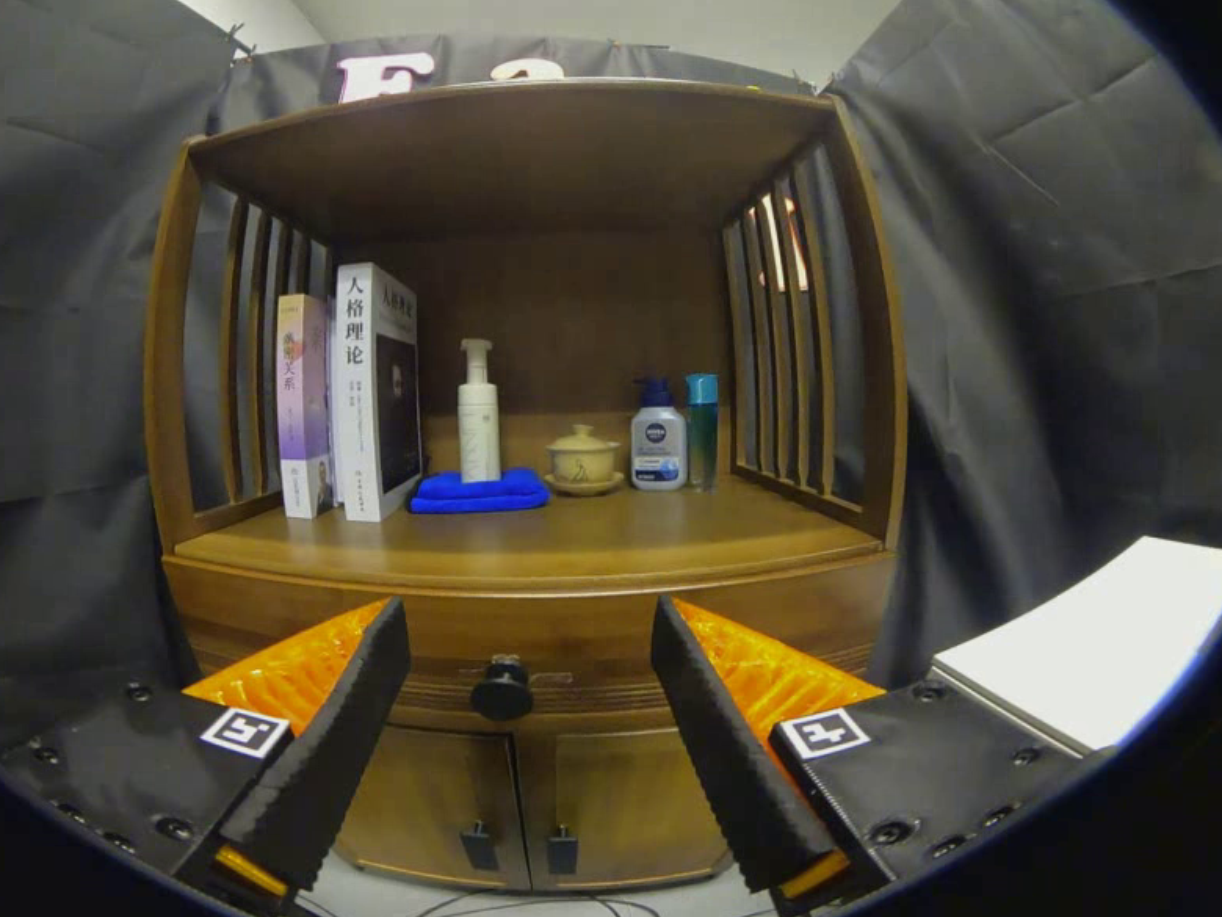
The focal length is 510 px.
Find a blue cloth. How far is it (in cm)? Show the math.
Pixel: (444, 497)
Edge pixels: (412, 496), (546, 487)
Apparent size = sqrt((546 - 412)^2 + (496 - 487)^2) = 134 px
Real size: about 13.2 cm
Depth = focal length * real size / apparent size = 510 * 13.2 / 134 = 50.2 cm
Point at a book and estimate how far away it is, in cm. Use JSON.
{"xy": [375, 376], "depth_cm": 45.6}
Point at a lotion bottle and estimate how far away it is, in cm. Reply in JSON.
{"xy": [478, 392], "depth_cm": 55.3}
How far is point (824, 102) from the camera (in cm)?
29.5
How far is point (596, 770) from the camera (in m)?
0.288
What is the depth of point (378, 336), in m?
0.466
